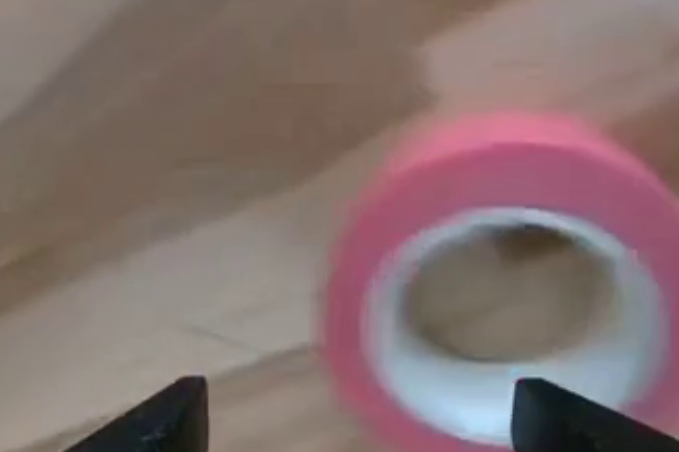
The pink tape roll at [503, 169] sideways from the fingers: how far? A rough figure will do. Reply in plain English.
=> For the pink tape roll at [503, 169]: 2 centimetres to the right.
Along the tool's up/down axis, how far is the pink tape roll at [503, 169] from the gripper's pointing line? A rough figure will do. Tell me briefly.
=> A correction of 4 centimetres up.
